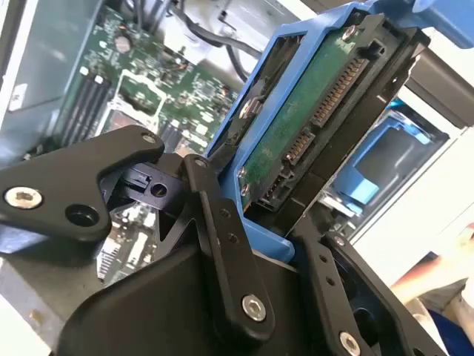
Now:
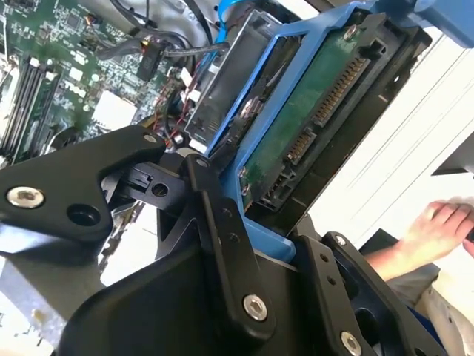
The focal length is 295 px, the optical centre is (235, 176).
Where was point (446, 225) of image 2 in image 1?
out of view
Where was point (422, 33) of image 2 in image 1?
on the gripper
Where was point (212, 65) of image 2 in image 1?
hidden
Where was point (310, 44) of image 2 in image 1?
moved
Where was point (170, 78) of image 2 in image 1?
hidden
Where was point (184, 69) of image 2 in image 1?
hidden
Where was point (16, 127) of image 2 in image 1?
hidden
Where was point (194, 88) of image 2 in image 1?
hidden
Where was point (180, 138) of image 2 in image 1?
hidden
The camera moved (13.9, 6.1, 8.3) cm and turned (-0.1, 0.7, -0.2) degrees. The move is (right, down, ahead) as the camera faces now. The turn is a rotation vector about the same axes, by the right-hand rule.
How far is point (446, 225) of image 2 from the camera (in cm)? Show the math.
In image 1: out of view, so can't triangulate
Depth by eye: about 63.5 cm
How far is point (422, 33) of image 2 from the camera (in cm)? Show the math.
In image 1: it moves with the camera, so can't triangulate
Depth by eye: about 9.8 cm
